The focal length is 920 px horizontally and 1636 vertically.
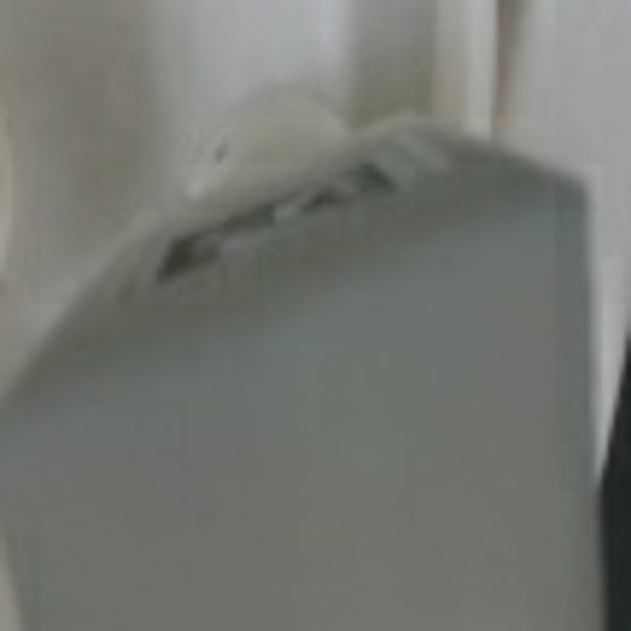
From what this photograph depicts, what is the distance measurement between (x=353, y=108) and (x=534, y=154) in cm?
3.2

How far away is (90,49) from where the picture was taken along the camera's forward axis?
13.6 centimetres

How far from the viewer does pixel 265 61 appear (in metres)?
0.139

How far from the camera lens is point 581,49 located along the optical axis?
0.117 meters

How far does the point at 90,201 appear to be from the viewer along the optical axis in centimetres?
14.0

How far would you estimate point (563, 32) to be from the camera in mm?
116

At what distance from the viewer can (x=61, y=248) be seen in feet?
0.462

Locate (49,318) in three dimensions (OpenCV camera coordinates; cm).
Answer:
(-4.1, 0.0, 14.3)

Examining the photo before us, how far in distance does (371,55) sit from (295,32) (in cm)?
1.1

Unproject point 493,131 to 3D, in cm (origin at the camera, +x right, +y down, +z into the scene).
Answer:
(2.3, -1.3, 12.2)

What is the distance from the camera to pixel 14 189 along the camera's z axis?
13.8 cm

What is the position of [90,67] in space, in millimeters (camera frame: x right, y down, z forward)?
(-33, -21, 136)

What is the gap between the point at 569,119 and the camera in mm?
118

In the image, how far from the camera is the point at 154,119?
0.455ft
